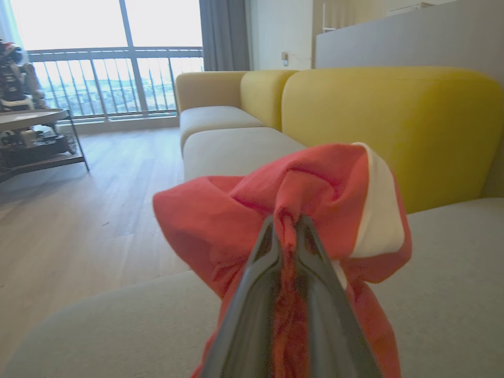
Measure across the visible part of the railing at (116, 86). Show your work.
True size ≈ 85.0 cm
Endpoints: (115, 47), (117, 116)
Size in pixels = √((117 - 115)² + (116 - 47)²) = 69 px
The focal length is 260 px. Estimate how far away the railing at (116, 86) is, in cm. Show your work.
Depth = focal length · true size / size in pixels = 260 · 85.0 / 69 = 320.3 cm
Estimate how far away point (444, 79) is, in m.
0.655
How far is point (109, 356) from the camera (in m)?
0.292
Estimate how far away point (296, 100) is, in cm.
141.1
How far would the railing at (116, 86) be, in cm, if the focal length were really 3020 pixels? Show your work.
Depth = focal length · true size / size in pixels = 3020 · 85.0 / 69 = 3720.3 cm
